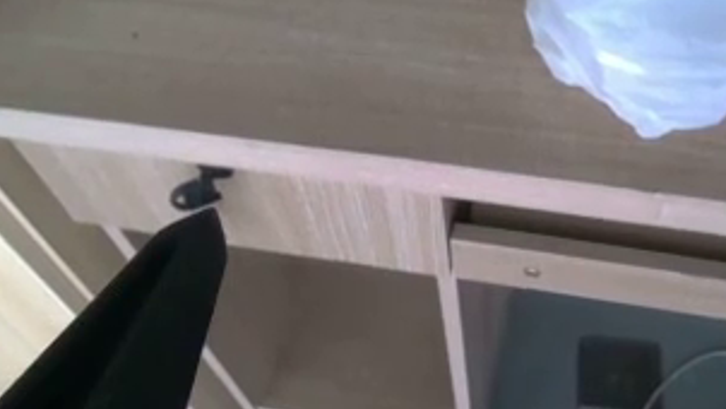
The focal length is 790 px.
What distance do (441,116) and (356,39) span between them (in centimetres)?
7.8

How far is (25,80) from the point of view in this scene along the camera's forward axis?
0.484 m

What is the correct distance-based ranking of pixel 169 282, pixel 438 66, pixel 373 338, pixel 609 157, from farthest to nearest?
1. pixel 373 338
2. pixel 438 66
3. pixel 609 157
4. pixel 169 282

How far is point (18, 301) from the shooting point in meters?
0.684

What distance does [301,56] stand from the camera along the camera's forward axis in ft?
1.529

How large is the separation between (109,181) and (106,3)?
111 mm

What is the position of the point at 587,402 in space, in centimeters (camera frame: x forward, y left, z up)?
(99.8, -29.7, -26.2)

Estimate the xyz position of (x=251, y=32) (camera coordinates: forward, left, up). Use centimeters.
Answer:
(48.3, 6.5, 10.1)

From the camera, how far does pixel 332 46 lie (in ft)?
1.536

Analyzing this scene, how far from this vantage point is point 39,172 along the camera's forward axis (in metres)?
0.549

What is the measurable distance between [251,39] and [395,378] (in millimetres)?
569

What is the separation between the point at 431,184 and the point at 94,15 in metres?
0.239

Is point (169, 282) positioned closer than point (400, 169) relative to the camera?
Yes

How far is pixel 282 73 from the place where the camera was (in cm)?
46.0

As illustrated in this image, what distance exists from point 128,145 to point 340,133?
0.421 feet

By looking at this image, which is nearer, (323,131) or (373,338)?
(323,131)

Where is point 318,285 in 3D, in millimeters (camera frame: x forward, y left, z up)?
(1032, 56, -107)

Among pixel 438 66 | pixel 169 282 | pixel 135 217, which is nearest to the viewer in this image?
pixel 169 282

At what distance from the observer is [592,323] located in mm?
1064

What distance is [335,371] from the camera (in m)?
0.962

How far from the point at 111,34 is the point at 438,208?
0.728 ft

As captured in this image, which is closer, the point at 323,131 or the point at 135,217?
the point at 323,131

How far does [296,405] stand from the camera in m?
0.945
